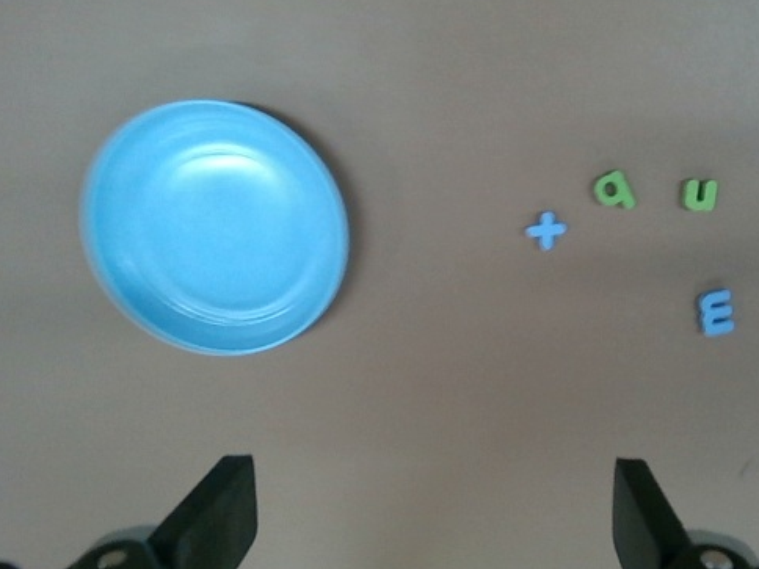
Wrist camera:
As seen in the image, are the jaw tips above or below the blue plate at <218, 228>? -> below
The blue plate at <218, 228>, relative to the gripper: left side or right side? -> left
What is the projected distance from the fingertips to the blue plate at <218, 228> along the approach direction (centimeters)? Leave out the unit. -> 32.3
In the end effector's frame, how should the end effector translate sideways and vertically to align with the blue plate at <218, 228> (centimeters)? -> left 19.2, up 6.1
